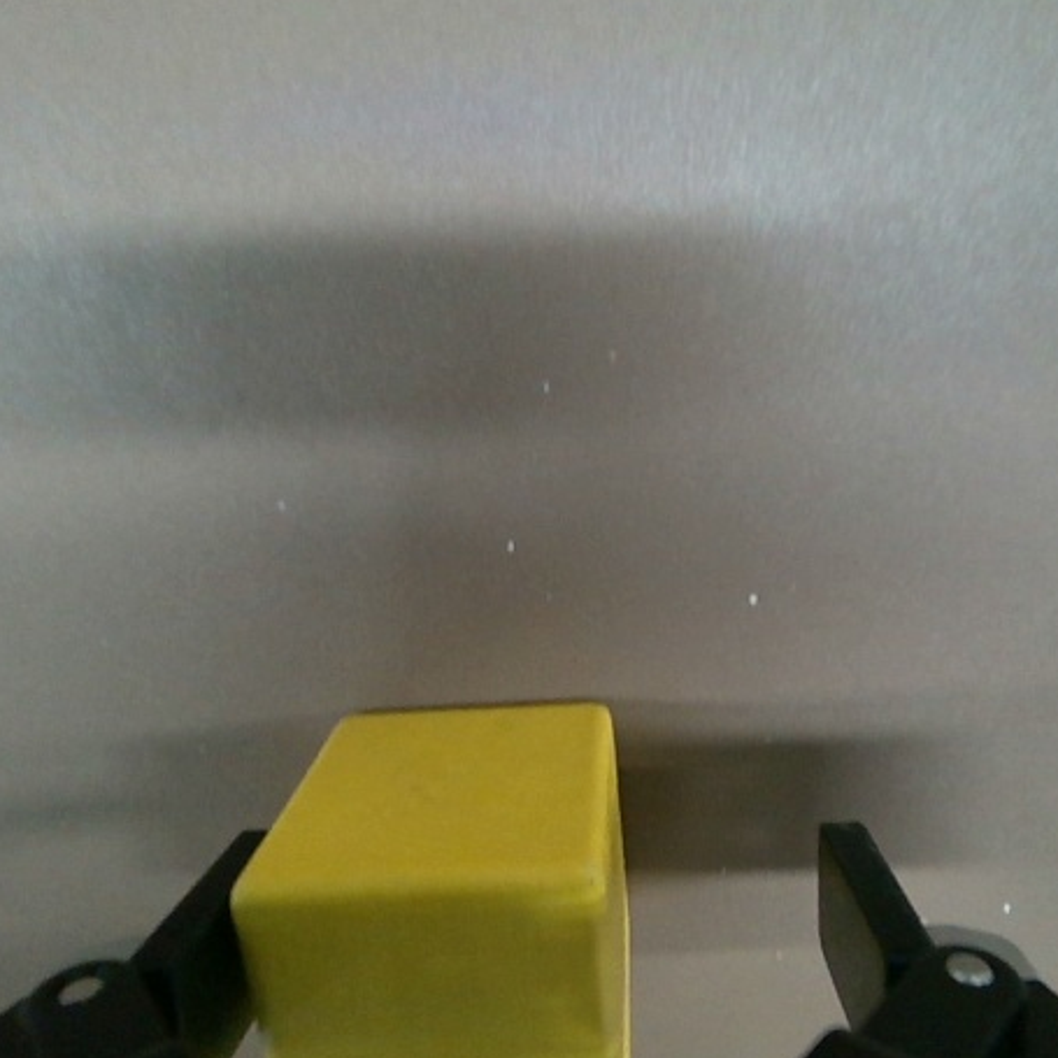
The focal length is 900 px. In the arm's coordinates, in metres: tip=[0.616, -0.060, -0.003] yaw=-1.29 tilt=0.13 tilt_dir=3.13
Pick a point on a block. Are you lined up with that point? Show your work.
Block: at (442, 887)
Spot straight below the gripper: (555, 845)
Error right in the picture ≈ -0.010 m
Error up in the picture ≈ 0.024 m, ignoring height (the point only appears below the landing spot because of the viewpoint)
Picture right, in the arm's axes = (cos(yaw), sin(yaw)) = (cos(-1.29), sin(-1.29)) = (0.277, -0.961)
Picture up, in the arm's axes = (-sin(yaw), cos(yaw)) = (0.961, 0.277)
Move = error right * picture right + error up * picture up = -0.010 * (0.277, -0.961) + 0.024 * (0.961, 0.277) = (0.020, 0.016) m
Goal = tip + move = (0.616, -0.060) + (0.020, 0.016) = (0.636, -0.044) m
Distance to move = sqrt(0.020^2 + 0.016^2) = 0.026 m
Lined up (within 0.02 m)? 0.026 >= 0.02, so no
